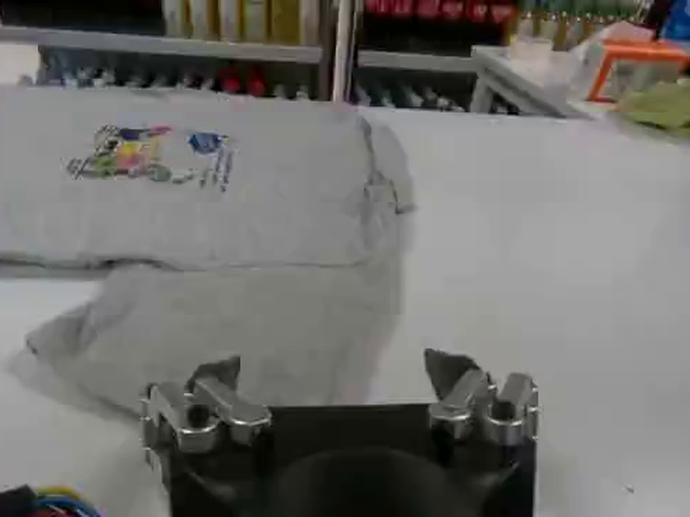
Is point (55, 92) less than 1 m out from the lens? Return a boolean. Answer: True
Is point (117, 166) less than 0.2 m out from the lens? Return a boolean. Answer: False
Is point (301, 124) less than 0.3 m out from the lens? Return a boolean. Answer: False
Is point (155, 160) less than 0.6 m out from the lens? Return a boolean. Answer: True
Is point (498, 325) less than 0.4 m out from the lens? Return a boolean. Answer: True
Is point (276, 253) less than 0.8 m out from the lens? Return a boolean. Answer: True
